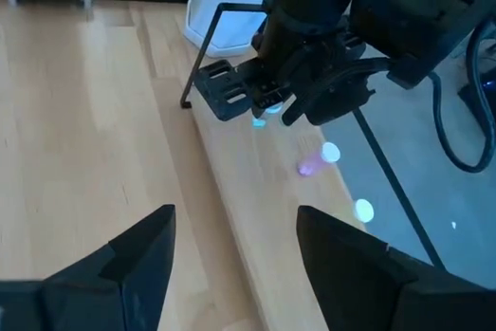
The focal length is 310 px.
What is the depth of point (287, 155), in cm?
44.5
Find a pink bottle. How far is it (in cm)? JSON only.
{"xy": [325, 157], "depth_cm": 38.7}
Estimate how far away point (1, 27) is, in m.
0.44
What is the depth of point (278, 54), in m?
0.27
